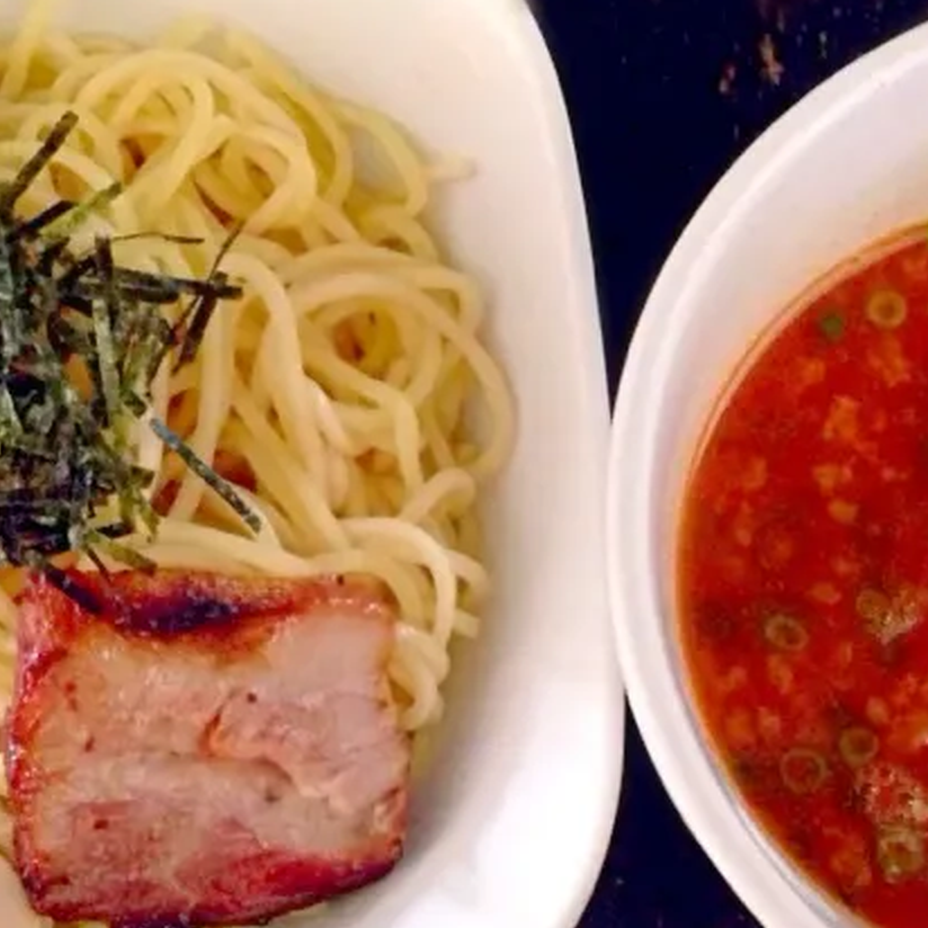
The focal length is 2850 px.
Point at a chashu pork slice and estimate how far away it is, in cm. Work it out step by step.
Location: (201, 748)
Edge pixels: (12, 775), (395, 721)
Size in the image = sqrt((395 - 12)**2 + (775 - 721)**2) = 387 px
Physical size ~ 4.7 cm
Depth = focal length * physical size / size in the image = 2850 * 4.7 / 387 = 34.6 cm
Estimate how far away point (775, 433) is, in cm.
34.2
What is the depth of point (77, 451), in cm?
34.3
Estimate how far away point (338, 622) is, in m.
0.349
